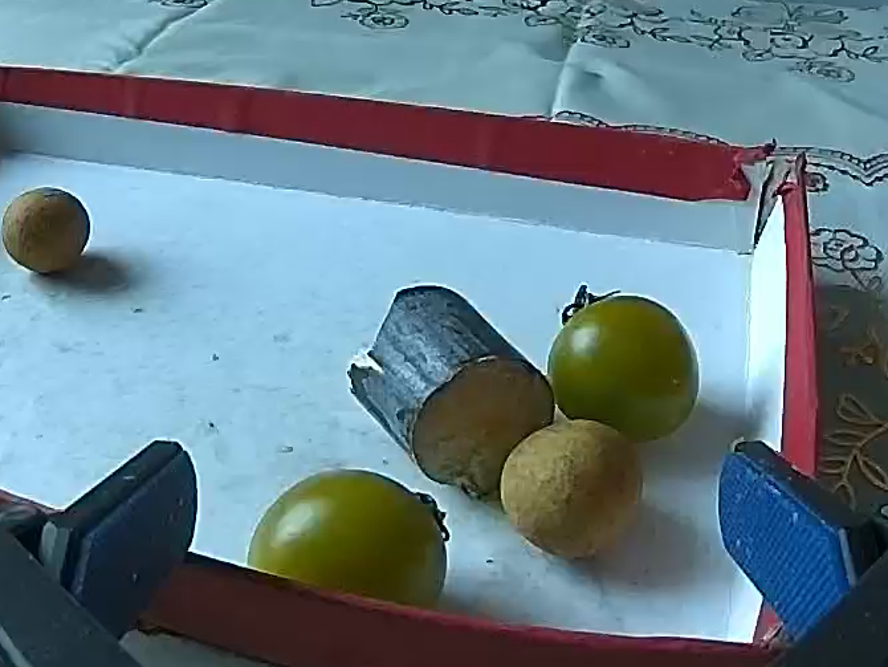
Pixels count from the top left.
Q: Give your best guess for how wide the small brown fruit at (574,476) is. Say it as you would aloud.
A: Three centimetres
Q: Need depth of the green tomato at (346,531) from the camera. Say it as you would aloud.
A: Seventeen centimetres
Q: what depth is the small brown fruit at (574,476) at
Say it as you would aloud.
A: Nineteen centimetres
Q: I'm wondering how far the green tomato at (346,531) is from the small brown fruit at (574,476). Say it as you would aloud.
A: Five centimetres
